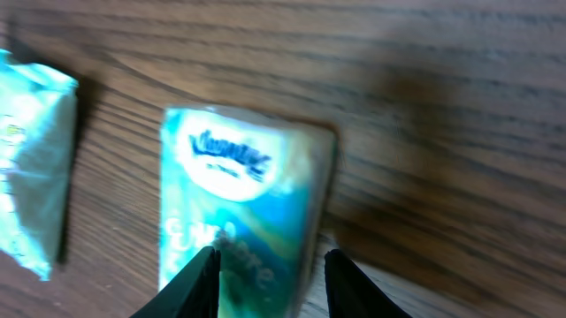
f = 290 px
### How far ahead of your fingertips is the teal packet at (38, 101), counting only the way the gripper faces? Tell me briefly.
Something like 4.2 centimeters.

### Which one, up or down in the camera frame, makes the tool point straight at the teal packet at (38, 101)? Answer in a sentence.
Go up to aim at the teal packet at (38, 101).

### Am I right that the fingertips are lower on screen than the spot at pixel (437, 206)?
Yes.

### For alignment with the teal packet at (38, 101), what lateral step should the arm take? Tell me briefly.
Maybe 9.9 centimeters left.

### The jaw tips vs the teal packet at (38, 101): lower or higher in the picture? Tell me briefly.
In the picture, the jaw tips appear lower than the teal packet at (38, 101).

